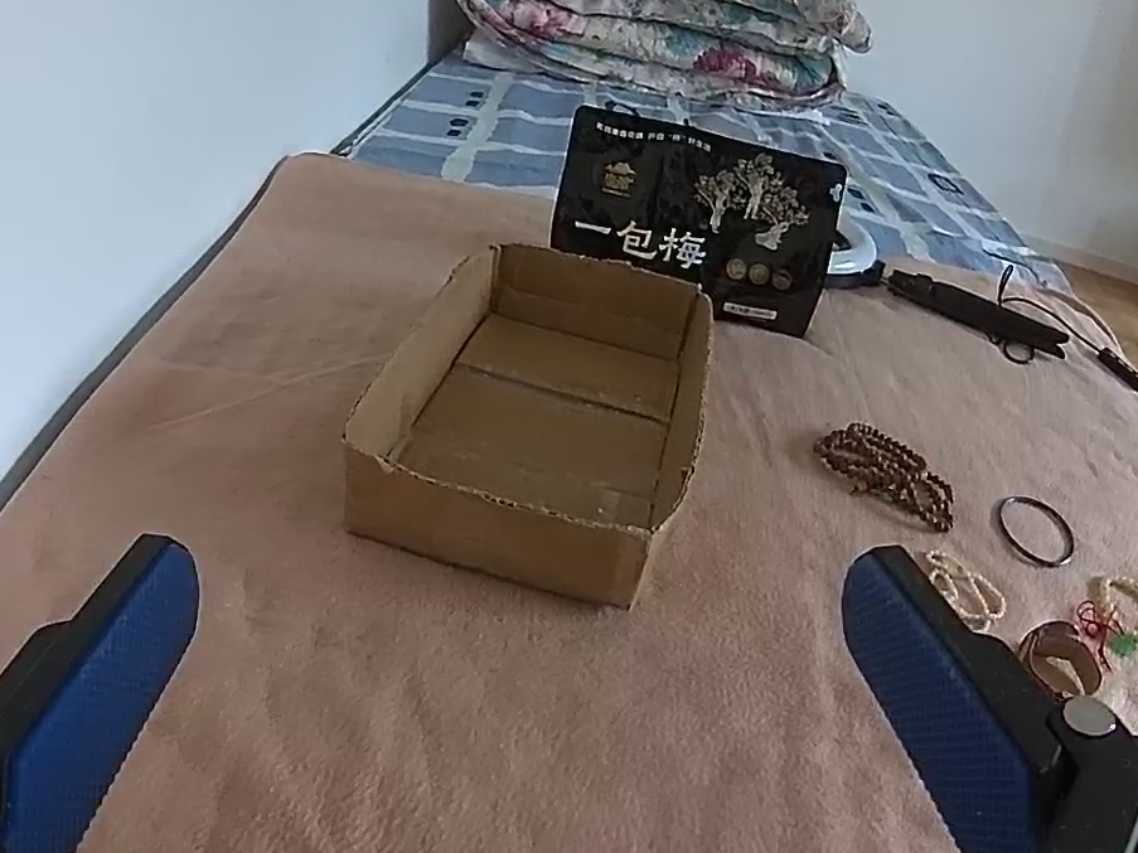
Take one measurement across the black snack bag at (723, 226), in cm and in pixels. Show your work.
Real size ≈ 23.5 cm
Opposite edges: (560, 185), (830, 253)
Size in pixels = √((830 − 560)² + (253 − 185)²) = 278 px
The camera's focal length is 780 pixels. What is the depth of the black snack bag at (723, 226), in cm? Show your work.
Depth = focal length × real size ÷ size in pixels = 780 × 23.5 ÷ 278 = 65.9 cm
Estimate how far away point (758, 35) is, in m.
1.272
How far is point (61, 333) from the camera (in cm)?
44.7
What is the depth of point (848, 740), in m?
0.318
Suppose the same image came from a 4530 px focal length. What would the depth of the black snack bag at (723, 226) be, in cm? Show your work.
Depth = focal length × real size ÷ size in pixels = 4530 × 23.5 ÷ 278 = 382.9 cm
